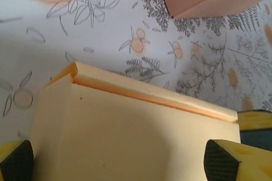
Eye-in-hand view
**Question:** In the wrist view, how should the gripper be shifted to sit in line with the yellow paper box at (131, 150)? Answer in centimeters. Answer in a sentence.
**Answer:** Shift it 0.5 centimetres to the right and 0.2 centimetres up.

